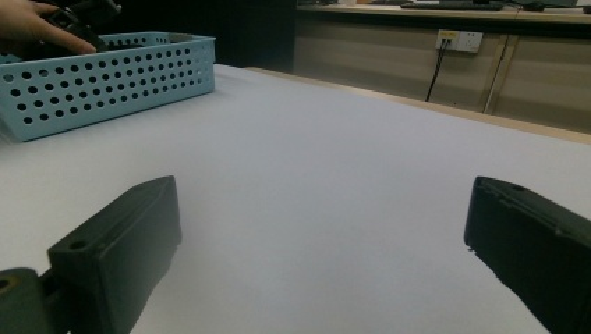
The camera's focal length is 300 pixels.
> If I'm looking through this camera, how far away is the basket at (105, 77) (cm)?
37.6 cm
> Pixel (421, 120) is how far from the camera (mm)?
394 mm
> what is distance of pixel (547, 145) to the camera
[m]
0.332 m
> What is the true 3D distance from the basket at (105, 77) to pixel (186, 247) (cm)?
28.9 cm
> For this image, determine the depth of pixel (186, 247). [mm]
206 mm
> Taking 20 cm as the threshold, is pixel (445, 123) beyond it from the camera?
yes
